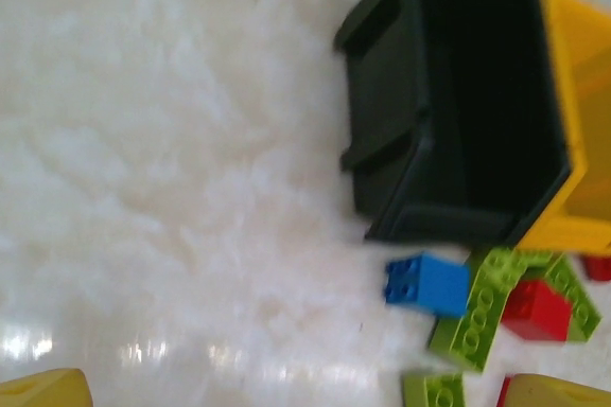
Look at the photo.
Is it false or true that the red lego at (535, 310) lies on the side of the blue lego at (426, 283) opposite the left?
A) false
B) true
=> B
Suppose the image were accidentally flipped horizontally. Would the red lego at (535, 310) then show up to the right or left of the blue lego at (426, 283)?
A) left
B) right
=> A
